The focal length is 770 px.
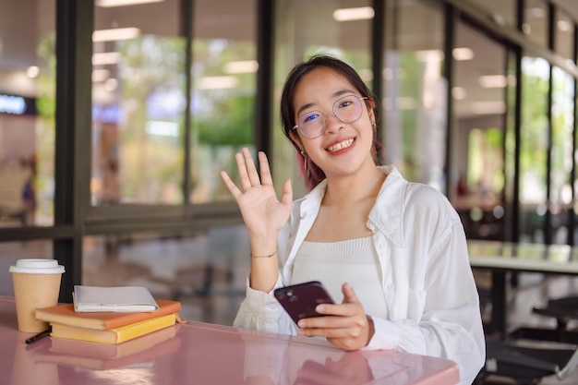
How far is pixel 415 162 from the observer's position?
6801 millimetres

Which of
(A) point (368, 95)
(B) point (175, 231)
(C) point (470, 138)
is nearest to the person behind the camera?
(A) point (368, 95)

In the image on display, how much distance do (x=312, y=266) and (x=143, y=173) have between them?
16.6 feet

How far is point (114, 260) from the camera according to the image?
6305 mm

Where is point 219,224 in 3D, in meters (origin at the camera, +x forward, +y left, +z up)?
(4.55, 0.41, -0.19)

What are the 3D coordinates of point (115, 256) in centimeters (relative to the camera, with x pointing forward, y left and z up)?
(634, 143, -53)

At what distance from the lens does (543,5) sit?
9.72 m

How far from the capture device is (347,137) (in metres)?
2.02

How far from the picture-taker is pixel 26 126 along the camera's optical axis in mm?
7684

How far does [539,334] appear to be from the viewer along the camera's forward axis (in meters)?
3.70

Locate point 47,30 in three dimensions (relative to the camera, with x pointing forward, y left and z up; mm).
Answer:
(4750, 1490, 1003)

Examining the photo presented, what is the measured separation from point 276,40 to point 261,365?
375 centimetres

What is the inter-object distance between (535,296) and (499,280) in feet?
13.6

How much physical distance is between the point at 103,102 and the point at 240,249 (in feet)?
7.94

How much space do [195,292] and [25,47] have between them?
3.09m

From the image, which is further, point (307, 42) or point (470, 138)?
point (470, 138)

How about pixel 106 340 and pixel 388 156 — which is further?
pixel 388 156

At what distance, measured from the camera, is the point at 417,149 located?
681cm

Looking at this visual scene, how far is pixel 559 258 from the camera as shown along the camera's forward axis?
3850 millimetres

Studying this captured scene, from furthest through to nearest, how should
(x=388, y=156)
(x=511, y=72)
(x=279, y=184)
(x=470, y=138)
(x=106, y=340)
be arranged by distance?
(x=470, y=138) > (x=511, y=72) > (x=388, y=156) > (x=279, y=184) > (x=106, y=340)

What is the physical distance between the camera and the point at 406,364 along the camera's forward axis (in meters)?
1.43

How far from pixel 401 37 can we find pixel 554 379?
3.07 metres

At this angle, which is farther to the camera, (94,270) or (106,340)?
(94,270)
